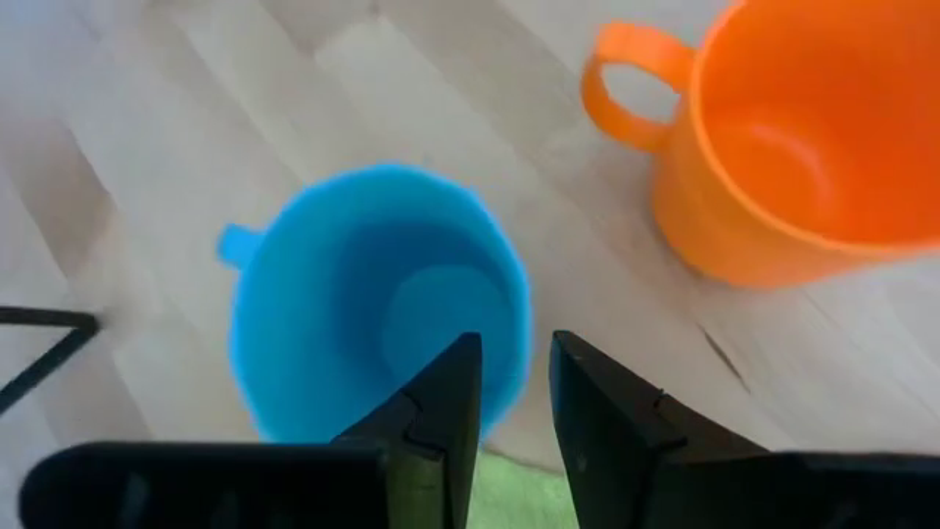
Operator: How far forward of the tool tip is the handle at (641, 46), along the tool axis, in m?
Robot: 0.066m.
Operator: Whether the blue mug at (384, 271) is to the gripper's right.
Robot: No.
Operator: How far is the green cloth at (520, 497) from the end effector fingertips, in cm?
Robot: 12.4cm.
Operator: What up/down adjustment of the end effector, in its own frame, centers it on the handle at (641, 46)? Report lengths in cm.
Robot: 7.1cm up.
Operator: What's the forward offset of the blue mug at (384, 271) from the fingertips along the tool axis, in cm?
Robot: 9.1cm.
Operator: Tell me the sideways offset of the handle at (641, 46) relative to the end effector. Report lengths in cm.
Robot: 4.2cm right.
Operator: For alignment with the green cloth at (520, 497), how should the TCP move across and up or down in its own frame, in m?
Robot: 0.010m right, 0.107m down.
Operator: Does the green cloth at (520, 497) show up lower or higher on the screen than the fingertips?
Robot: Lower.
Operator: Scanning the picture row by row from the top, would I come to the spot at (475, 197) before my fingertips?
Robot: Yes.
